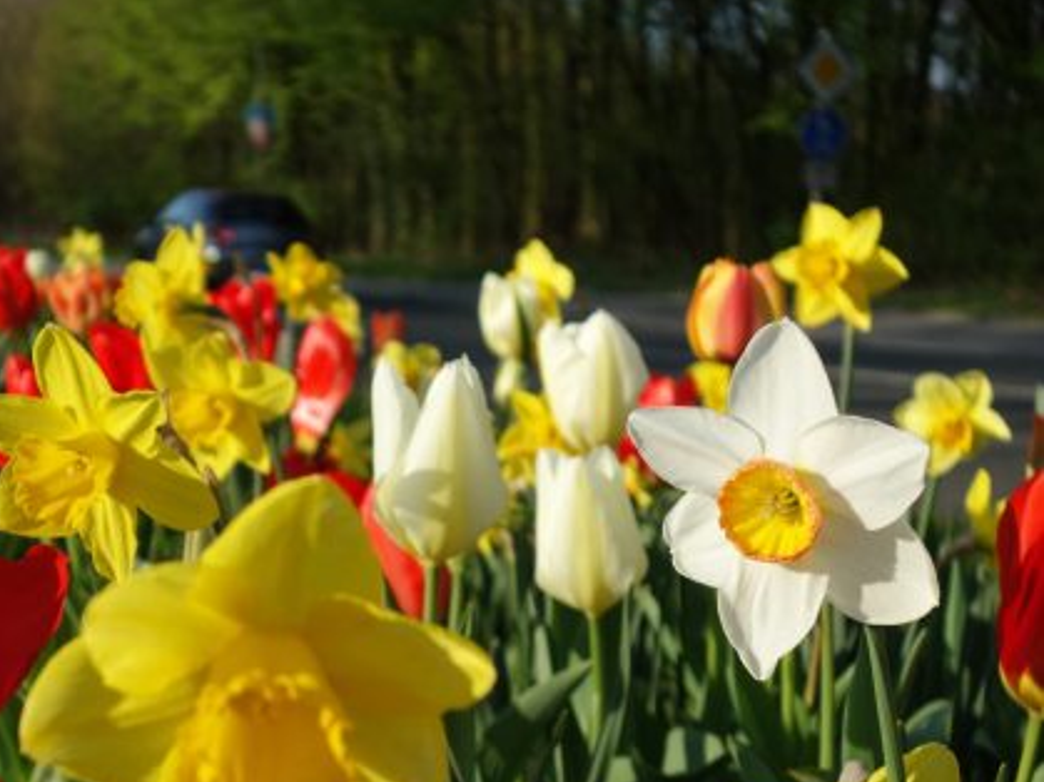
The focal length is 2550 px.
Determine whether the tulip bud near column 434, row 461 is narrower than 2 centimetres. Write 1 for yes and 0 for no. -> 0
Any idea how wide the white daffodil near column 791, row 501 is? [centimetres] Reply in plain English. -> To grasp the white daffodil near column 791, row 501, the gripper must open about 7.5 centimetres.
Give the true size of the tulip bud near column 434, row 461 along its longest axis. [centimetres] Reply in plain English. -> The object referred to as the tulip bud near column 434, row 461 is roughly 5.7 centimetres long.
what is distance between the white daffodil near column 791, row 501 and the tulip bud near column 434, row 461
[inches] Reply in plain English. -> The distance separating the white daffodil near column 791, row 501 and the tulip bud near column 434, row 461 is roughly 4.8 inches.
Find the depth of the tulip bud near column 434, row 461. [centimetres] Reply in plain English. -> The camera sees the tulip bud near column 434, row 461 at a depth of 76.3 centimetres.
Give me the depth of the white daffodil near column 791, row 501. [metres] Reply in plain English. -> In this image, the depth of the white daffodil near column 791, row 501 is roughly 0.687 metres.
